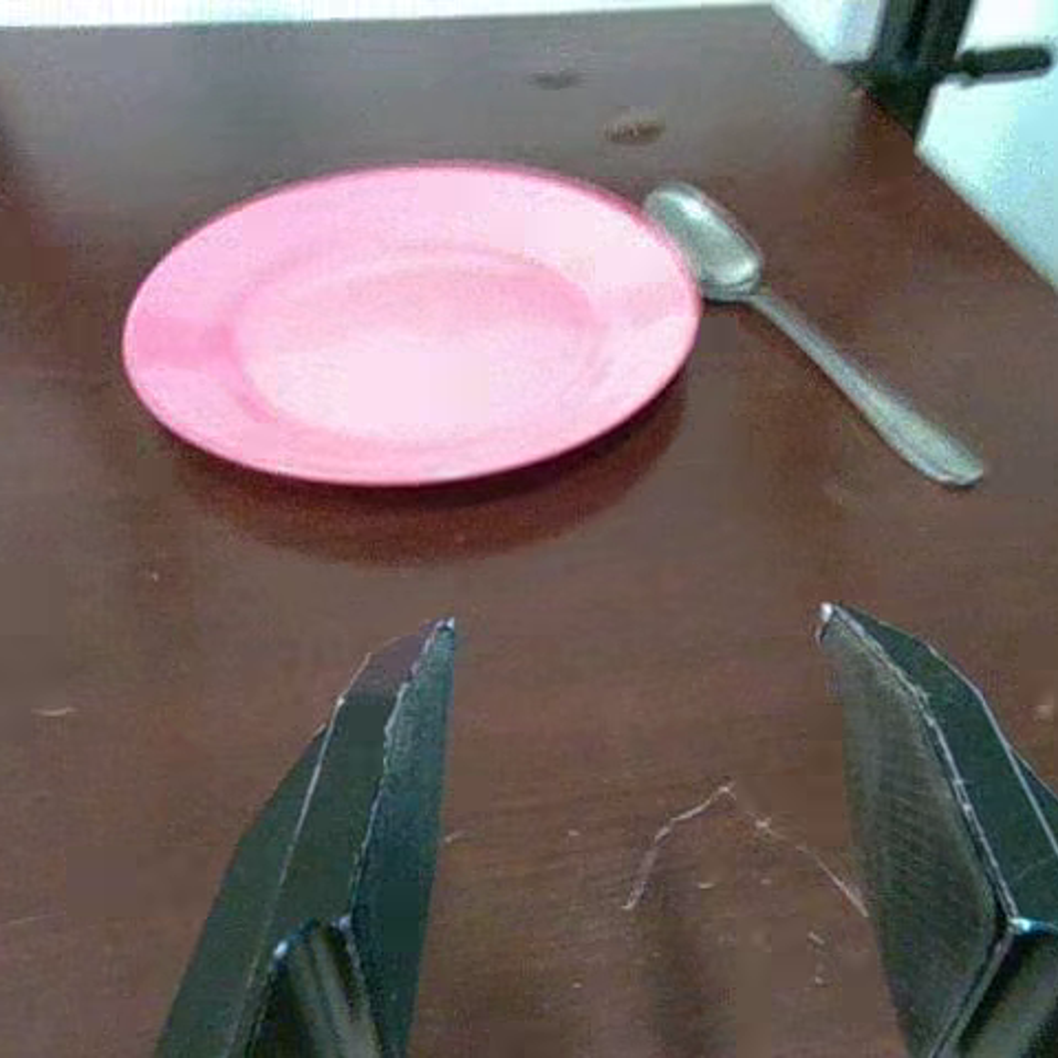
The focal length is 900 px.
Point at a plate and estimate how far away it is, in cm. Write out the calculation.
Location: (411, 325)
Opposite edges: (124, 354), (696, 297)
Size in pixels = √((696 − 124)² + (354 − 297)²) = 575 px
Real size ≈ 20.0 cm
Distance = focal length × real size ÷ size in pixels = 900 × 20.0 ÷ 575 = 31.3 cm
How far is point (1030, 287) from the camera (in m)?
0.356
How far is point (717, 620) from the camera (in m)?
0.240
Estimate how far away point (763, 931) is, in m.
0.183
